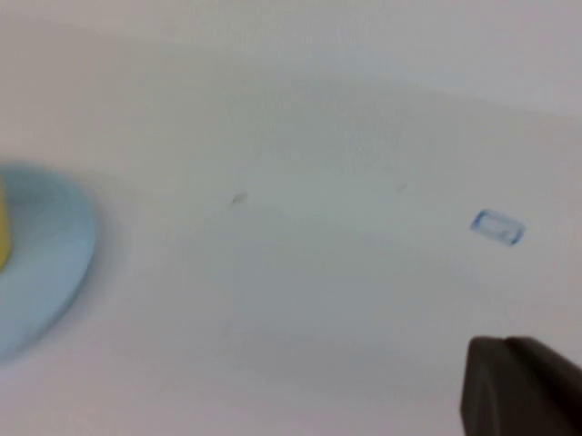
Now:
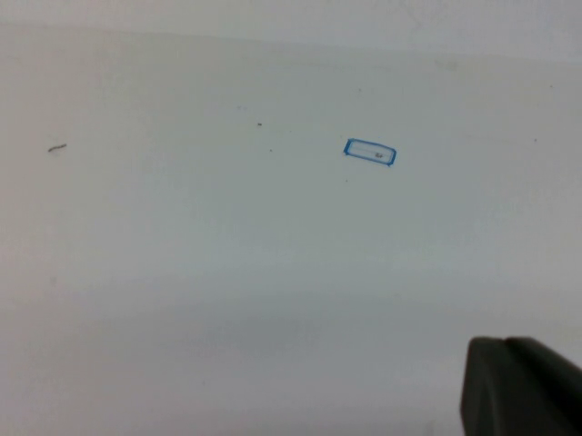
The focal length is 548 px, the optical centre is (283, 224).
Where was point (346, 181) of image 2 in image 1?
[472, 257]
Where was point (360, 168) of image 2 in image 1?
[486, 245]
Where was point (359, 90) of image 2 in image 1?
[498, 161]
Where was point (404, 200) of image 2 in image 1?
[522, 283]
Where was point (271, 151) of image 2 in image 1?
[408, 218]
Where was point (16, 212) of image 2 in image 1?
[207, 252]
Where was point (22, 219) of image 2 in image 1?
[211, 259]
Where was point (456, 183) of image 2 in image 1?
[576, 273]
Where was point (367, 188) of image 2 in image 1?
[490, 266]
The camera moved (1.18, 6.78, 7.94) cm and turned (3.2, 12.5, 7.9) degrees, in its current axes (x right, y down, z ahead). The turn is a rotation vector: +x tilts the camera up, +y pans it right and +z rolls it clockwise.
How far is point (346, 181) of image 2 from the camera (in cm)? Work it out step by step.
In image 1: (472, 257)
Lens distortion: small
With the camera's turn undone = (472, 257) rotated by (-3.2, -12.5, -7.9) degrees = (351, 268)
Shift in y = 268 - 181 = 87 px
Pixels from centre = 268 - 224 = 44 px
Depth = (focal length · move down - pixels from centre · move ahead) / shift = (548 · 6.78 - 44 · 7.94) / 87 = (3715.44 - 349.36) / 87 = 3366.08 / 87 = 38.7 cm
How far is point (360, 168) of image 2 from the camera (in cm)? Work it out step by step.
In image 1: (486, 245)
Lens distortion: small
With the camera's turn undone = (486, 245) rotated by (-3.2, -12.5, -7.9) degrees = (362, 255)
Shift in y = 255 - 168 = 87 px
Pixels from centre = 255 - 224 = 31 px
Depth = (focal length · move down - pixels from centre · move ahead) / shift = (548 · 6.78 - 31 · 7.94) / 87 = (3715.44 - 246.14) / 87 = 3469.3 / 87 = 39.9 cm
